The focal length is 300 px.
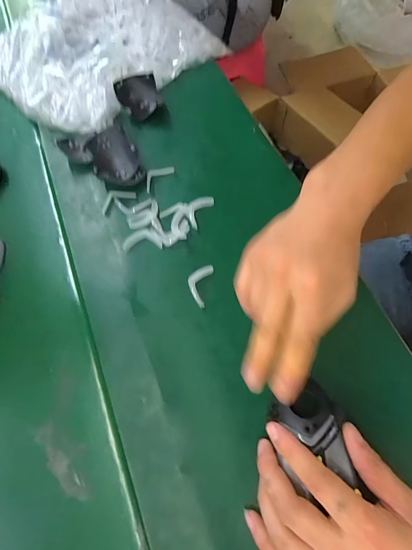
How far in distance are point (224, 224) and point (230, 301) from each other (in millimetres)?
100

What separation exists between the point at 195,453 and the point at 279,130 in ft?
2.95

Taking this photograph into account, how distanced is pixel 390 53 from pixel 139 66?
59.21 inches

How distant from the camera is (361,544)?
0.21m

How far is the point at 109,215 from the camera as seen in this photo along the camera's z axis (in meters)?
0.38

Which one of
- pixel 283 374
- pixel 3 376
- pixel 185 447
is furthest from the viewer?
pixel 3 376

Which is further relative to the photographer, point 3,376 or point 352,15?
point 352,15

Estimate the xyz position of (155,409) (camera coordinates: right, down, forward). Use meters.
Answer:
(-0.049, 0.132, 0.299)

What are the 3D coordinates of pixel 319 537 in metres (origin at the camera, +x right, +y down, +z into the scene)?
(0.082, 0.189, 0.221)

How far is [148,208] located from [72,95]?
0.20 meters

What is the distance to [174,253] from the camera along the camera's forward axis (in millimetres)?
359

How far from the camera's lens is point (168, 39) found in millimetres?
468

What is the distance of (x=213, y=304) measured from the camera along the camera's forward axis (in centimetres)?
33.8

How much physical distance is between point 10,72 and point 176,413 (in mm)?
543

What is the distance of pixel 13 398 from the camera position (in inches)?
25.39

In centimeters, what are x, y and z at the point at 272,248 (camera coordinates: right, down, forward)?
(5.8, -2.3, 26.3)

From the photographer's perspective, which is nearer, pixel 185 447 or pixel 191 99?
pixel 185 447

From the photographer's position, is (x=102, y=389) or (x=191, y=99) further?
(x=191, y=99)

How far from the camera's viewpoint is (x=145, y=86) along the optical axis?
43.1 cm

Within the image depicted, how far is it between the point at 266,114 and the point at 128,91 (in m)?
0.58

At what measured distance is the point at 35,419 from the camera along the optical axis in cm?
65.3

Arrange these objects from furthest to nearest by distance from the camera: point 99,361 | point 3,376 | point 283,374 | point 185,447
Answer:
point 3,376
point 99,361
point 185,447
point 283,374

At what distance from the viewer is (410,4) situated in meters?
1.30
